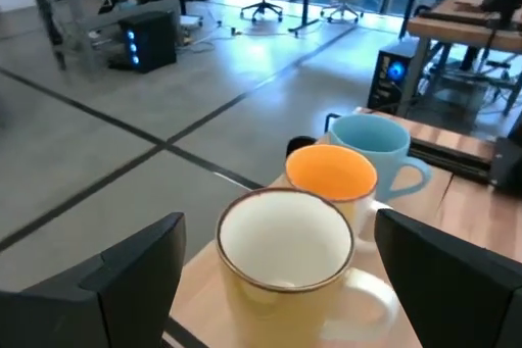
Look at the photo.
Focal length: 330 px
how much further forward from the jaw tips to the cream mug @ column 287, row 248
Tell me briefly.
3.9 inches in the pointing direction.

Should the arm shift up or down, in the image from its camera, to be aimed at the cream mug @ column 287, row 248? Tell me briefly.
Down, in its own frame.

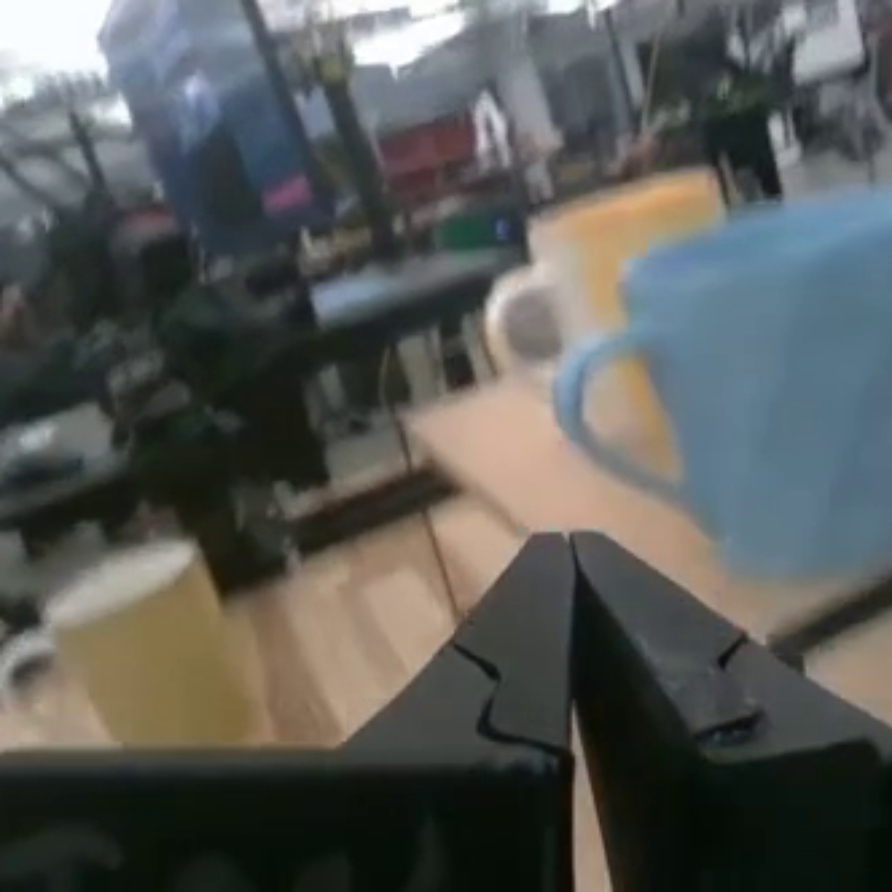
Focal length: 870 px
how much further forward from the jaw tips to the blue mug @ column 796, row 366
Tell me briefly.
4.7 inches in the pointing direction.

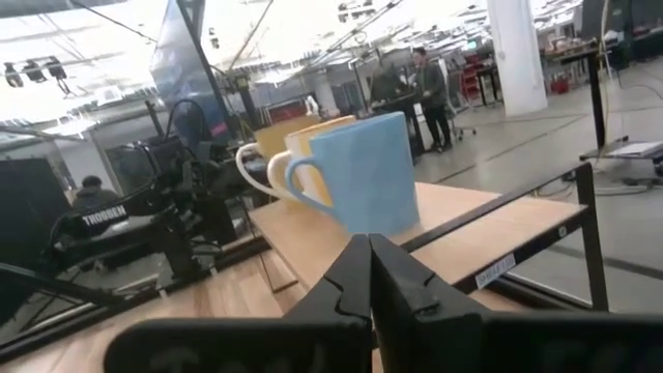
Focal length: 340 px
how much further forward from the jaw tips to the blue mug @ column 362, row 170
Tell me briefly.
4.6 inches in the pointing direction.

